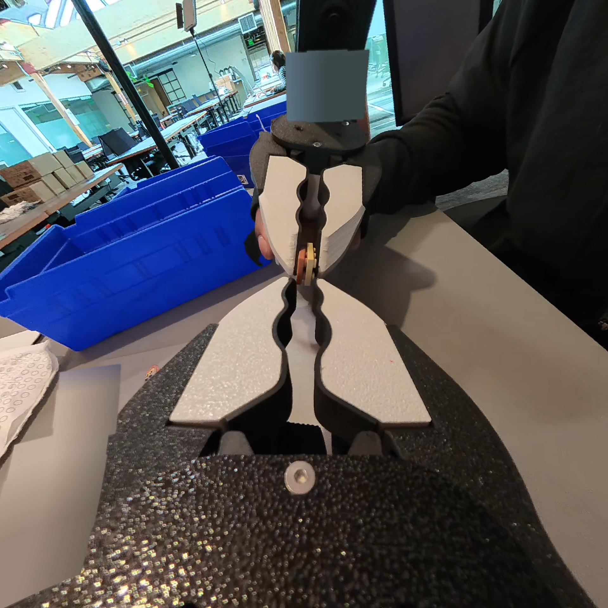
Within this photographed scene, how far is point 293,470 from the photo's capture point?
5.1 centimetres

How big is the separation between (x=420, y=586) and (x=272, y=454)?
139 mm

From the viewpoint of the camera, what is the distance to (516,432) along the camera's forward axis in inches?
5.68

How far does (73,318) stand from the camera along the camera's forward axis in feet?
0.927

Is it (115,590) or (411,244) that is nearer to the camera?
(115,590)

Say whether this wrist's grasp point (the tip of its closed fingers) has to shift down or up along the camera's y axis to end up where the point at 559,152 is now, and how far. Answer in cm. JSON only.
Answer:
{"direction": "up", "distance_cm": 9.0}

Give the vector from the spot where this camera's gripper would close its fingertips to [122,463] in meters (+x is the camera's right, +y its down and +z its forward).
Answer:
(-0.038, 0.045, -0.088)

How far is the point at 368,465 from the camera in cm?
5.1

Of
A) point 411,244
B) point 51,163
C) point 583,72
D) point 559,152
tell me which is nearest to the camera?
point 583,72

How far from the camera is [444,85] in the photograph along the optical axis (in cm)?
65.8

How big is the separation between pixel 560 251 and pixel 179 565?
25.7 cm

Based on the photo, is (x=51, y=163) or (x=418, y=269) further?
(x=51, y=163)

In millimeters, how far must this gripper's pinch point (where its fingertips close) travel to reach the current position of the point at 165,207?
389

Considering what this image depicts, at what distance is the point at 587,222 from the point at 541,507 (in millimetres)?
167

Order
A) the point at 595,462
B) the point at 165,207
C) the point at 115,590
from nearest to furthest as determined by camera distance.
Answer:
the point at 115,590
the point at 595,462
the point at 165,207

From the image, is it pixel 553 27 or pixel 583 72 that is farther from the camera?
pixel 553 27

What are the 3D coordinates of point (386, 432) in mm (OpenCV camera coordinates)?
(20, 31, 61)

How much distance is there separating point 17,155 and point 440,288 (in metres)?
7.516

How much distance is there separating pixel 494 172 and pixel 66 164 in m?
3.259

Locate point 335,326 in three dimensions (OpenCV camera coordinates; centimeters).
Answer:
(1.2, 0.8, 9.3)

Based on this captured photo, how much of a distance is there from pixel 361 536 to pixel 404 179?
1.103ft

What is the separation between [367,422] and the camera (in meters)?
0.063

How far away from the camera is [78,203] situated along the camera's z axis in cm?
211.0

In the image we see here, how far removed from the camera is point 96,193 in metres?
2.293

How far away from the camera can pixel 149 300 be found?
304mm

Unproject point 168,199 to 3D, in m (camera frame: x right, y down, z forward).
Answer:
(-0.222, -0.172, 0.417)

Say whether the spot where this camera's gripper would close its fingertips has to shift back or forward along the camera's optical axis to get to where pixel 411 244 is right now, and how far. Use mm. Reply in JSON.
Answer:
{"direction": "forward", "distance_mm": 144}
